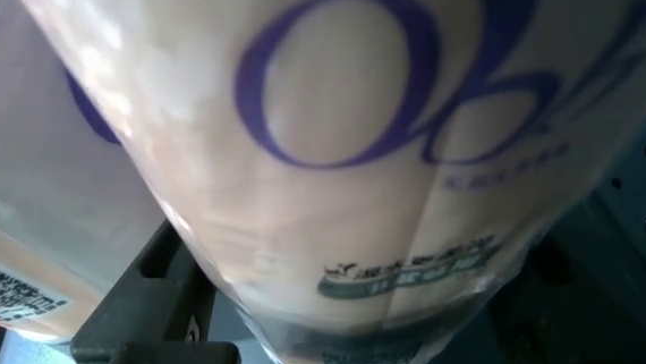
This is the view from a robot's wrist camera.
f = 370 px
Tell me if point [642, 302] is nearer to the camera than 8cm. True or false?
false
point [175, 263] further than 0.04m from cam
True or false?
true
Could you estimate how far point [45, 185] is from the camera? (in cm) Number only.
10.0
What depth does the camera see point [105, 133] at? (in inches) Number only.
4.6
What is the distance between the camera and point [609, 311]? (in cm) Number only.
7.3
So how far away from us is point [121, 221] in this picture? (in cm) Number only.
13.0
